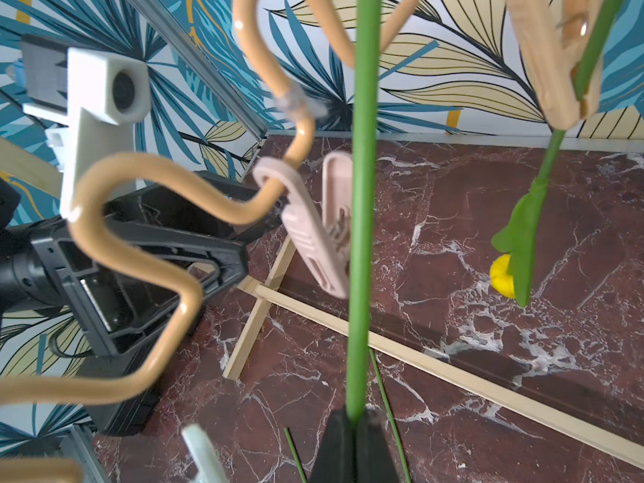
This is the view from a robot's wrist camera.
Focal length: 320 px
is pixel (85, 459) closer than 10 in to the camera
Answer:
No.
is pixel (469, 482) closer than 5.3 in to the camera
Answer:
No.
is pixel (616, 405) closer than 6 in to the camera
Answer:
No.
